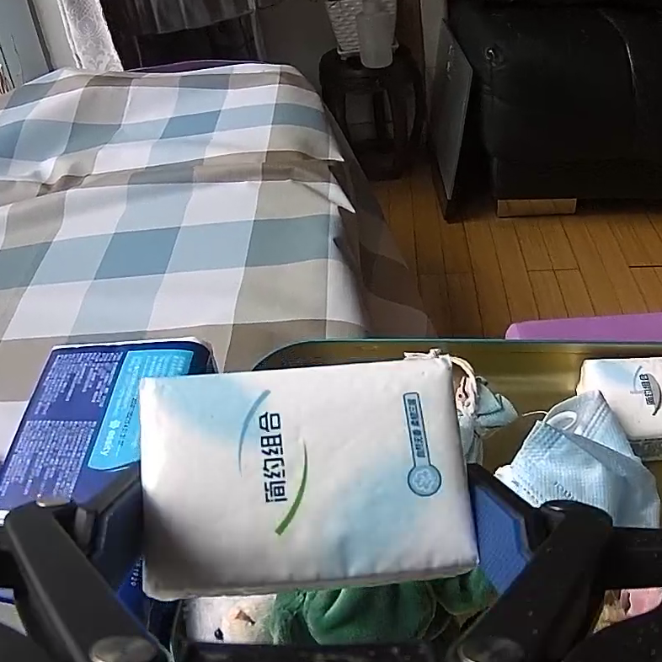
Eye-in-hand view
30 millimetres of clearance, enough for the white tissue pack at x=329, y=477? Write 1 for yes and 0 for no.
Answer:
0
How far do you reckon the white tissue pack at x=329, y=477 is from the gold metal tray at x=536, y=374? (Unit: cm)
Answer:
Approximately 23.7 centimetres
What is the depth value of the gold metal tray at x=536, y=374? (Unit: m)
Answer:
Approximately 0.322 metres
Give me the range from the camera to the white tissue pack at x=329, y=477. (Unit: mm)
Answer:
Approximately 116 millimetres
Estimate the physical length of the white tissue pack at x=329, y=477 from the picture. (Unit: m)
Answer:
Approximately 0.061 metres
